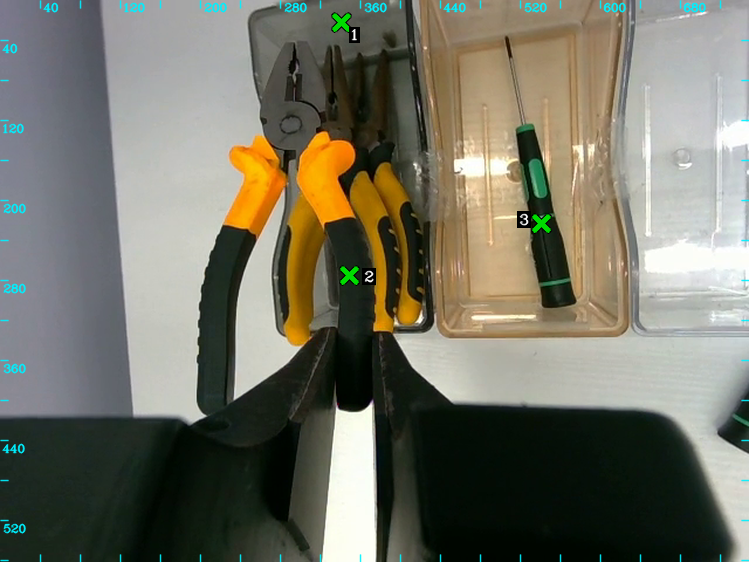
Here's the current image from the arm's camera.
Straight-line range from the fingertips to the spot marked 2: 26 mm.
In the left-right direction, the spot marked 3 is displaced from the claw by 94 mm right.
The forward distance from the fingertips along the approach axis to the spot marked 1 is 167 mm.
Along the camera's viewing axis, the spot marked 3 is 238 mm out.
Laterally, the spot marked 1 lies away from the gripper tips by 10 mm left.
